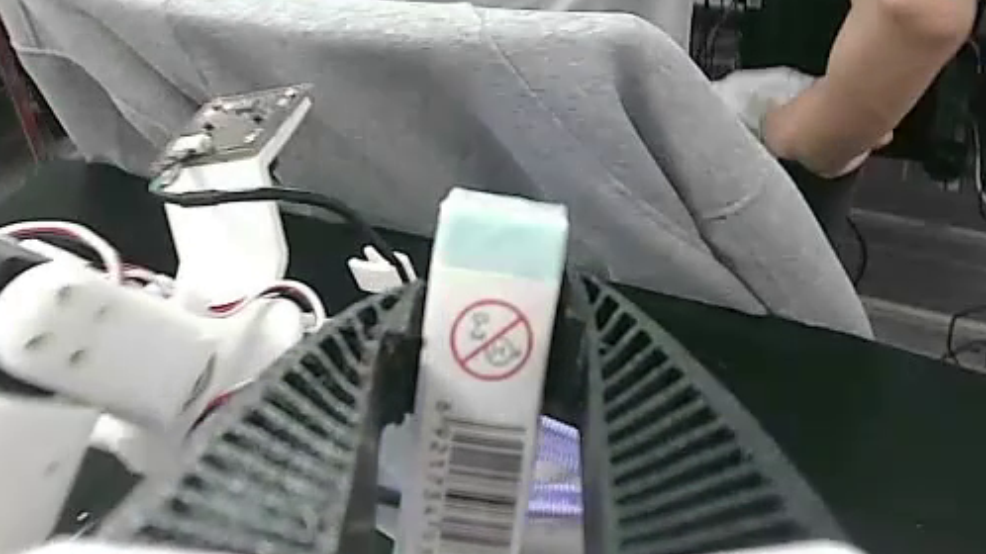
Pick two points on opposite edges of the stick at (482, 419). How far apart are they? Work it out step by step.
True size ~ 1.8 cm
Endpoints: (414, 410), (537, 428)
Size in pixels = sqrt((537 - 414)**2 + (428 - 410)**2) = 124 px
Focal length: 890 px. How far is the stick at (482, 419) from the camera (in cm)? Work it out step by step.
Depth = focal length * true size / size in pixels = 890 * 1.8 / 124 = 12.9 cm
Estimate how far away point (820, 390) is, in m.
0.503
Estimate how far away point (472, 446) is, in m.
0.130
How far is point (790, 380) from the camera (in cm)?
50.9
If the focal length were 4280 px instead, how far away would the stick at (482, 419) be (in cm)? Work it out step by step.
Depth = focal length * true size / size in pixels = 4280 * 1.8 / 124 = 62.1 cm
